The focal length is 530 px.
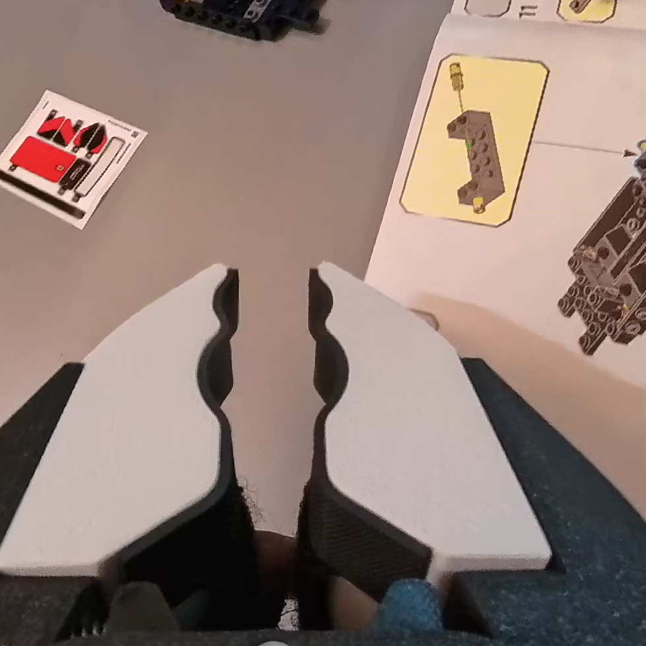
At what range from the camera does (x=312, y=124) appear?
21.9cm

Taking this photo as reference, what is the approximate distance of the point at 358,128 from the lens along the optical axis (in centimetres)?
21.5

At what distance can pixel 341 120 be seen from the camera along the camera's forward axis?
0.711ft

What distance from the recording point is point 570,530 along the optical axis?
0.070 metres

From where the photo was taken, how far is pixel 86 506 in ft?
0.224

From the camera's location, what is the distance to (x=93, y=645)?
0.169ft

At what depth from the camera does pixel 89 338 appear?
0.204 metres

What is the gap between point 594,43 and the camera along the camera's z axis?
200mm

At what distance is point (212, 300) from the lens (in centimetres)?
11.0

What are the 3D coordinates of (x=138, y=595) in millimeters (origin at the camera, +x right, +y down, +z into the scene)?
(-21, 30, 59)
